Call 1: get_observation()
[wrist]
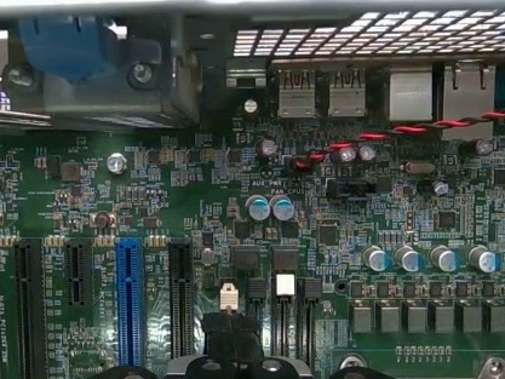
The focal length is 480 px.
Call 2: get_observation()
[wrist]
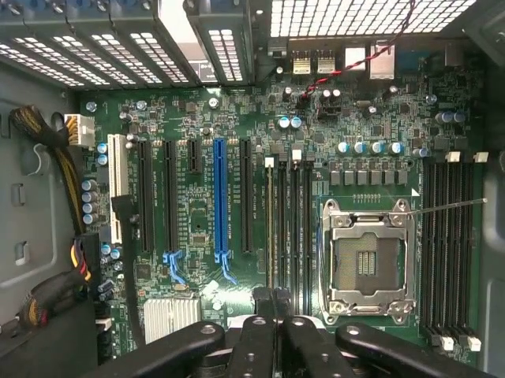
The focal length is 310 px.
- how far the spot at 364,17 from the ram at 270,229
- 6.2in
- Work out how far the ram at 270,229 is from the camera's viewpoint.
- 9.9in
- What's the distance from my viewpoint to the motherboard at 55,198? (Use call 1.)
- 7.3in
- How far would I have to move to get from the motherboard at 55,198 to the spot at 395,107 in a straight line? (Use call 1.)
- 5.2in
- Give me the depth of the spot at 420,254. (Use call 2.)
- 9.8in
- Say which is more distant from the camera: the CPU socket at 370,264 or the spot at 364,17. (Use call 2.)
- the CPU socket at 370,264
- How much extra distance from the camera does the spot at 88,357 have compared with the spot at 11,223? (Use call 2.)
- 1.2in
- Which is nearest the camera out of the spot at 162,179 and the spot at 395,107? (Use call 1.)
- the spot at 395,107
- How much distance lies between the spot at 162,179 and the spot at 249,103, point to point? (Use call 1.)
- 1.8in
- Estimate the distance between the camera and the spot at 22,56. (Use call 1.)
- 2.9in
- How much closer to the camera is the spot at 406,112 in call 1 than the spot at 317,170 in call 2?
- 3.4in
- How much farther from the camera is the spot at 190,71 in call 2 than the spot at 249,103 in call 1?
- 1.6in
